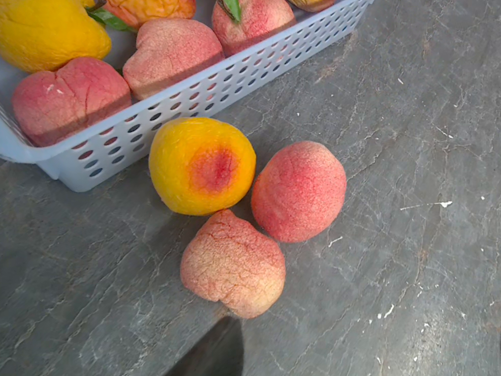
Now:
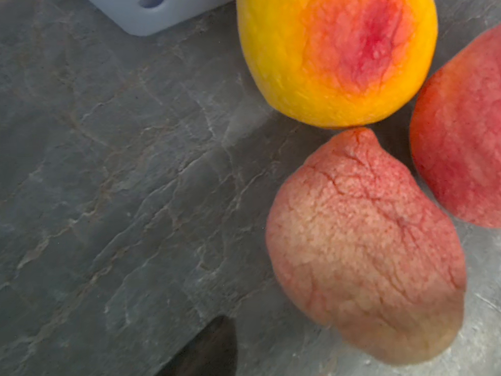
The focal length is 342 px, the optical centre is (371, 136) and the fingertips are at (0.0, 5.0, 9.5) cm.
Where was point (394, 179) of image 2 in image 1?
[240, 226]
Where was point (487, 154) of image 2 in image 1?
[280, 206]
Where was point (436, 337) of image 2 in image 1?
[268, 287]
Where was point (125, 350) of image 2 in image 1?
[96, 375]
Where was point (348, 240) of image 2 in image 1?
[221, 256]
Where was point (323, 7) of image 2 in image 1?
[196, 163]
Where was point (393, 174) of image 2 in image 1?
[239, 225]
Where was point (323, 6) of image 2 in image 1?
[196, 162]
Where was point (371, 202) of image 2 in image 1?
[230, 238]
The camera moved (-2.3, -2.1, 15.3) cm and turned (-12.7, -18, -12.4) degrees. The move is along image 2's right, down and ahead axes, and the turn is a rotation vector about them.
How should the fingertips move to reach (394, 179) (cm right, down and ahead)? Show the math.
In image 1: (240, 226)
Lens distortion: small, but non-square pixels can throw off triangulation
Depth ≈ 10.0 cm
Right of the camera = (x - centre x) * depth / focal length = (394 - 371) * 10.0 / 342 = 0.7 cm
Down from the camera = (y - centre y) * depth / focal length = (179 - 136) * 10.0 / 342 = 1.3 cm
From the fingertips = (right, down, depth) - fingertips = (0.7, 1.3, 10.0) - (0.0, 5.0, 9.5) = (0.7, -3.7, 0.5) cm
Between the fingers? no
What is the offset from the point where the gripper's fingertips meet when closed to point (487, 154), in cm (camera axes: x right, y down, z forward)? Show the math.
In image 1: (280, 206)
Lens distortion: small
With the camera's turn undone = (280, 206) rotated by (12.7, 18, 12.4) degrees = (386, 119)
Parallax in x = 386 - 487 = -101 px
Pixels from centre = 386 - 371 = 15 px
Depth = (focal length * move right - pixels from centre * move ahead) / parallax = (342 * (-2.3) - 15 * 15.3) / (-101) = (-786.6 - 229.5) / (-101) = -1016.1 / (-101) = 10.1 cm
Right of the camera = (x - centre x) * depth / focal length = (487 - 371) * 10.1 / 342 = 3.4 cm
Down from the camera = (y - centre y) * depth / focal length = (154 - 136) * 10.1 / 342 = 0.5 cm
From the fingertips = (right, down, depth) - fingertips = (3.4, 0.5, 10.1) - (0.0, 5.0, 9.5) = (3.4, -4.5, 0.6) cm
Between the fingers? no
